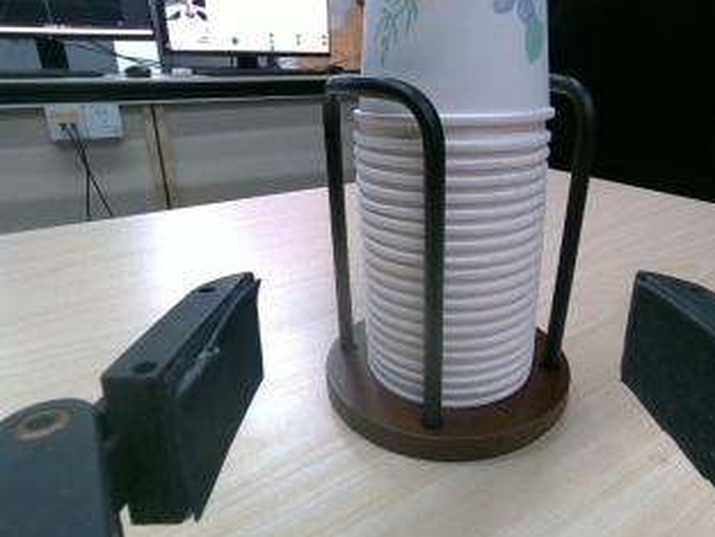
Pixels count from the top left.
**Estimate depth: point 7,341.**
27.0 centimetres.

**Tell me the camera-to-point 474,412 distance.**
18.6 centimetres.

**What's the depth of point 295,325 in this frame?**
27.8 centimetres.

